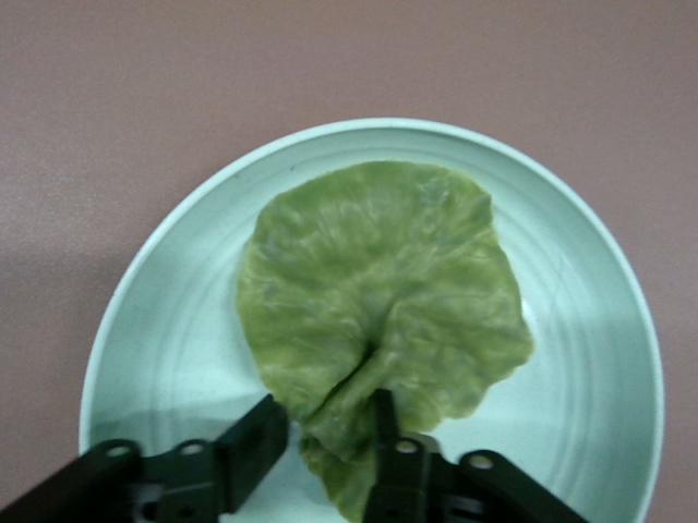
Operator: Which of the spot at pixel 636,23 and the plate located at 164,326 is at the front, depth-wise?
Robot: The plate located at 164,326 is closest.
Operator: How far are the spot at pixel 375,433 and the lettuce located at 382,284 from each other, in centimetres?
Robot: About 5 centimetres, straight-line.
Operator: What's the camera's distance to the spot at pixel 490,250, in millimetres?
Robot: Estimated at 149 millimetres.
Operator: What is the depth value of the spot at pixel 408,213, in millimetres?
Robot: That's 146 millimetres.
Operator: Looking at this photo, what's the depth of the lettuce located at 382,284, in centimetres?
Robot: Close to 14 centimetres.
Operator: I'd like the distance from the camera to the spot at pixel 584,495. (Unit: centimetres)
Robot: The camera is 16 centimetres from the spot at pixel 584,495.
